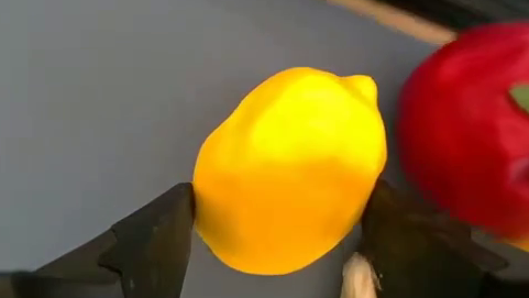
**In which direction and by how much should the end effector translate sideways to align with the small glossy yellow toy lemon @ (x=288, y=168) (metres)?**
right: 0.003 meters

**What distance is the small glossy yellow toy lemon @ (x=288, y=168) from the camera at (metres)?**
0.092 meters

